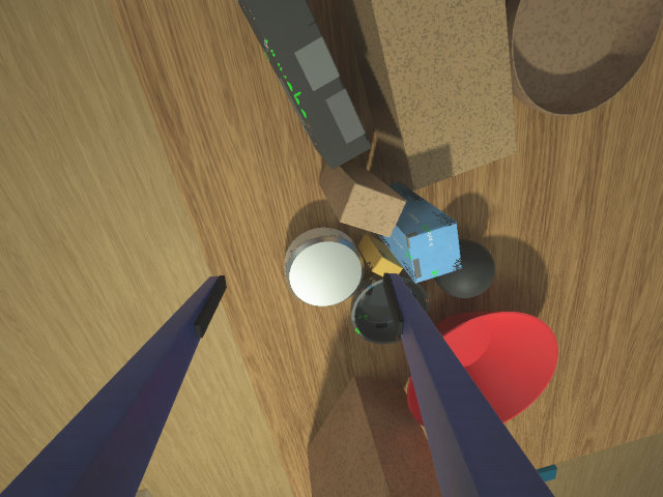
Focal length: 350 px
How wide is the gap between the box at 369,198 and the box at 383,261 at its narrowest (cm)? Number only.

4.5

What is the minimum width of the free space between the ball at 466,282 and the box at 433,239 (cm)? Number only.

4.8

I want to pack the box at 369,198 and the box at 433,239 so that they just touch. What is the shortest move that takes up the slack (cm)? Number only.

0.8

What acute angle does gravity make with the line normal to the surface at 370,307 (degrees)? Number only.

0

